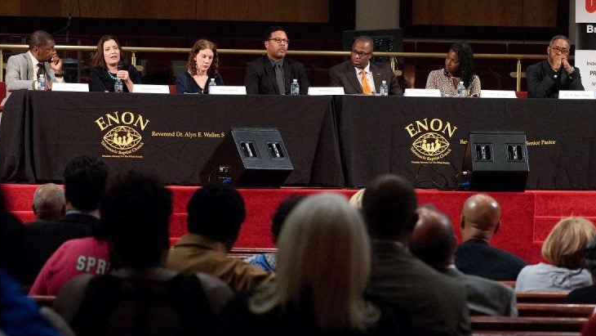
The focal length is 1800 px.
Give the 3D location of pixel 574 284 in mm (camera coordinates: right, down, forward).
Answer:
(1042, 440, 6797)

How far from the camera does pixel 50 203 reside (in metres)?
7.30

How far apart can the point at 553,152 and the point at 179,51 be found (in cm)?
522

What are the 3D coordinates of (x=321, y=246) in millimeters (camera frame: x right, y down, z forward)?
(42, 141, 3237)

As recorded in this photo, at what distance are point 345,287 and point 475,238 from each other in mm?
4307

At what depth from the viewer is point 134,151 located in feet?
41.0

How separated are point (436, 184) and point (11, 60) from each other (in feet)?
11.8

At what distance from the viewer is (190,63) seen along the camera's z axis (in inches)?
555

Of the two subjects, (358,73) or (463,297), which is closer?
(463,297)

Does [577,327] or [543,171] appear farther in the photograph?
[543,171]

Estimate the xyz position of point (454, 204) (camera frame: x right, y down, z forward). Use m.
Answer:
(1.04, 0.24, 12.00)

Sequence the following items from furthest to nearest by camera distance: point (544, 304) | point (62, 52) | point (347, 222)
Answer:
point (62, 52), point (544, 304), point (347, 222)

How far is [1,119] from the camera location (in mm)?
12700

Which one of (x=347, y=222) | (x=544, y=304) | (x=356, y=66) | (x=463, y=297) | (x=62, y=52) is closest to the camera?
(x=347, y=222)

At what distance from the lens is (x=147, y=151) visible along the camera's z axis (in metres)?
12.5

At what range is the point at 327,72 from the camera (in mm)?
22316

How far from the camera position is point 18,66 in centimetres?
1408

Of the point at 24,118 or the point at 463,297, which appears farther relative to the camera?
the point at 24,118

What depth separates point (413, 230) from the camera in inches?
202

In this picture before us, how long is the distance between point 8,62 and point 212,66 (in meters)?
1.61

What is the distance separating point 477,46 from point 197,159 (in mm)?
12248

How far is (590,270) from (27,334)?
4.53 metres

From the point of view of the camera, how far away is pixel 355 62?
15.1 m
